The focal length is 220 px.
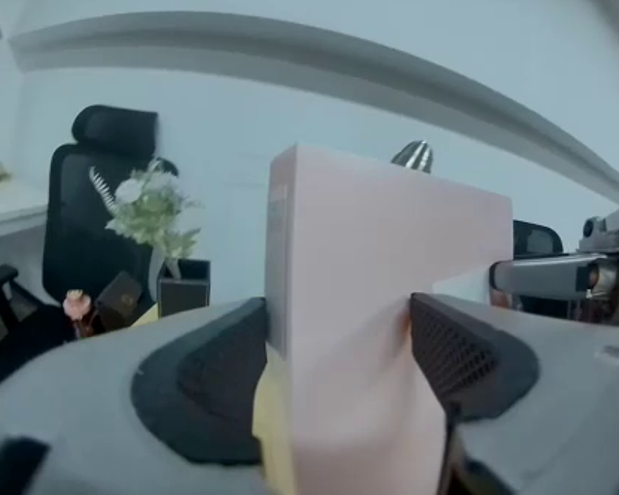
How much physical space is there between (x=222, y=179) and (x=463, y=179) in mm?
920

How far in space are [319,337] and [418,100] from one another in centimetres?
88.7

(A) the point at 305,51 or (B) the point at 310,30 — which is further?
(A) the point at 305,51

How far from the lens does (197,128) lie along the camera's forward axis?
67.6 cm

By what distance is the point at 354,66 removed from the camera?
23.84 inches

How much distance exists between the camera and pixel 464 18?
40.7 centimetres

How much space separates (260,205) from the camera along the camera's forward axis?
76.9 cm

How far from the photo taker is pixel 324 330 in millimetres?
88

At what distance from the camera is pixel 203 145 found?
69.5 centimetres

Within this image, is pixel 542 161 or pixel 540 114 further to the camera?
pixel 542 161

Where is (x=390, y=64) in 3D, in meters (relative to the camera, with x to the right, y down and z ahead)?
(0.264, -0.603, 0.560)

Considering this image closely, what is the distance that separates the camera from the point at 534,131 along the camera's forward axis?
663 mm

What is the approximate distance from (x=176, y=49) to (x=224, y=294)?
0.95 metres

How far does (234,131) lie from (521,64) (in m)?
1.15

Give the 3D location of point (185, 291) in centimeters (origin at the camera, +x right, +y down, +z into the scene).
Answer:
(-20.3, 7.8, 36.2)

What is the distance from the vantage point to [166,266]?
38.8 centimetres

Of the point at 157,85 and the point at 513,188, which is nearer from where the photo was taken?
the point at 157,85

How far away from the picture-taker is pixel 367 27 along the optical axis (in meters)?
0.44

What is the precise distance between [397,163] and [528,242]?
93.5 centimetres

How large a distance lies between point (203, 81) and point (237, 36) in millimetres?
201

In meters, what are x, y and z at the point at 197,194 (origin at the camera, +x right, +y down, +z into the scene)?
(-0.399, -0.172, 0.751)
